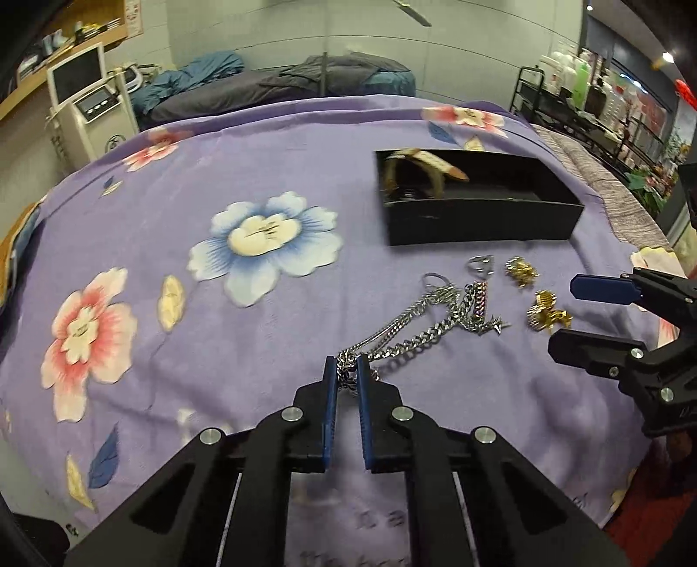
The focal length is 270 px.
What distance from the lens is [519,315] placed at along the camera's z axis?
0.528ft

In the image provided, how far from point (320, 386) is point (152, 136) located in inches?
24.93

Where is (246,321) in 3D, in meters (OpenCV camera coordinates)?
(-0.069, 0.018, 0.172)

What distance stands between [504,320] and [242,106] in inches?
43.98

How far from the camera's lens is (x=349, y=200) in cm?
25.3

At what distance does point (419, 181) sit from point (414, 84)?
3.481 ft

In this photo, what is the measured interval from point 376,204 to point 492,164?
0.14 metres

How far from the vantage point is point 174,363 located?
149 millimetres

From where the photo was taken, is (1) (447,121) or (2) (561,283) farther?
(1) (447,121)

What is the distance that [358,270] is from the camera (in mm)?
197

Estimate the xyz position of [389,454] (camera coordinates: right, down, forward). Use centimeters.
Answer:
(1.2, 4.6, 6.6)

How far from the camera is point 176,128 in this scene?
39.1 cm

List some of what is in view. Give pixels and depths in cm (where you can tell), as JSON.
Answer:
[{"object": "long silver chain", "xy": [418, 336]}, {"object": "screen", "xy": [83, 100]}, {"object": "purple floral sheet", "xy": [218, 349], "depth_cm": 15.8}]

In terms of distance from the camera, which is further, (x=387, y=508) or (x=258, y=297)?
(x=258, y=297)

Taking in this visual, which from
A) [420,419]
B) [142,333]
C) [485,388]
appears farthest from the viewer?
[142,333]

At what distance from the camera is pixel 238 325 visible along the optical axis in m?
0.17

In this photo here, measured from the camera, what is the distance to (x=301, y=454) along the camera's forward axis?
6.7 centimetres

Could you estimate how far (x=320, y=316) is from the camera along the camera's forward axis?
0.17 m
